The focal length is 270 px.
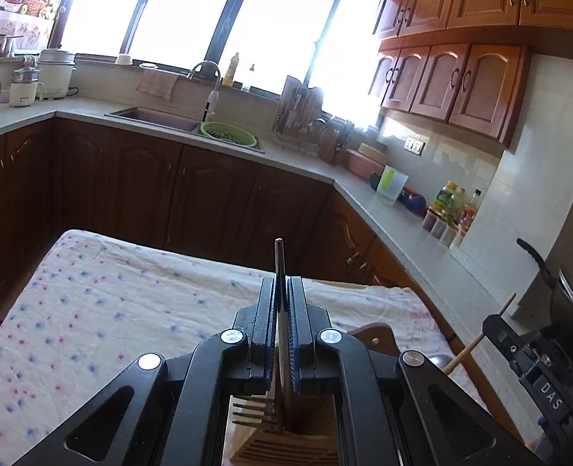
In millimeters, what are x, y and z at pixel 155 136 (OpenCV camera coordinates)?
(-561, -410, 1001)

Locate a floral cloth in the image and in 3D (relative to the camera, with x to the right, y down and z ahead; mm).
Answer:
(95,314), at (-250, 113, 279)

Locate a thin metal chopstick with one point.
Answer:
(279, 261)

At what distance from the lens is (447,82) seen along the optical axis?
91.0 cm

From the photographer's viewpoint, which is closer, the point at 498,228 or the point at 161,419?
the point at 161,419

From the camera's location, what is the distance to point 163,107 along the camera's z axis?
1.384m

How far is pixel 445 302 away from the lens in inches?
21.33

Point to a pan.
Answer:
(570, 292)

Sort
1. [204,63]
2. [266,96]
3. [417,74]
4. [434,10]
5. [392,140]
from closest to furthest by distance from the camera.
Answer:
[434,10] < [417,74] < [204,63] < [266,96] < [392,140]

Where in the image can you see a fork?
[253, 412]

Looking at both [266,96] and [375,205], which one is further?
[266,96]

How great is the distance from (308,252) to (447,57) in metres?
1.212

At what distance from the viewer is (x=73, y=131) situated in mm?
886

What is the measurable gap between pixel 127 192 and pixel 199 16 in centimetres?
128.4

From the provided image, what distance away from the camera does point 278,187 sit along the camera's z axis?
1.227 metres

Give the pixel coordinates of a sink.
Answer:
(152, 117)

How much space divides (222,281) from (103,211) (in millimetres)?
1062

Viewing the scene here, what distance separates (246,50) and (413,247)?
158.0 cm

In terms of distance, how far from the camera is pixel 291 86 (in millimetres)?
1388

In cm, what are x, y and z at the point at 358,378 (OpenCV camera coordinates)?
(2.0, 4.0, 6.4)

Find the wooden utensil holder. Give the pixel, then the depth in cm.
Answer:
(286, 444), 15.7 cm

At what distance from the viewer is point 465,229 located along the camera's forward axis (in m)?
0.885

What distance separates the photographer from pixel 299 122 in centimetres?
142.6
